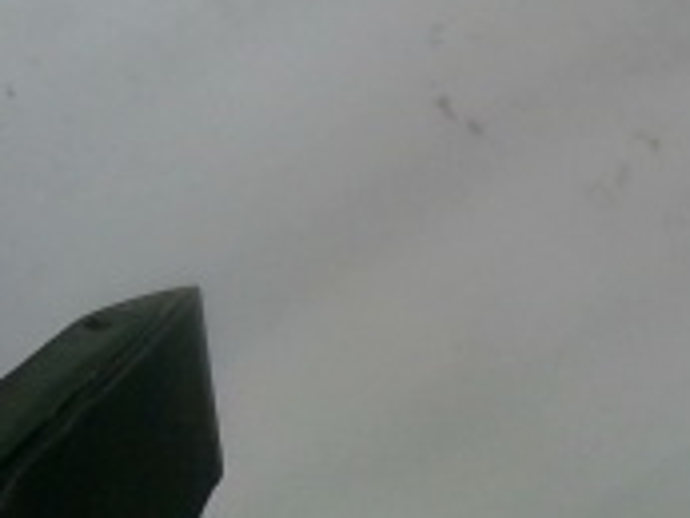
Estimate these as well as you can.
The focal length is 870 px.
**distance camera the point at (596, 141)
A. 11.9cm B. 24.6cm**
B

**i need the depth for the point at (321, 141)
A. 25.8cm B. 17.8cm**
A

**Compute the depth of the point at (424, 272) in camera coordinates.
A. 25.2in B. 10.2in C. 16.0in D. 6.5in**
B

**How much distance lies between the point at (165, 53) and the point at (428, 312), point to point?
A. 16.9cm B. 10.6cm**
B

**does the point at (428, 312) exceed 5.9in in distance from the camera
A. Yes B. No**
A

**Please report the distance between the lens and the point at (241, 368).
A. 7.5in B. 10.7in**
B

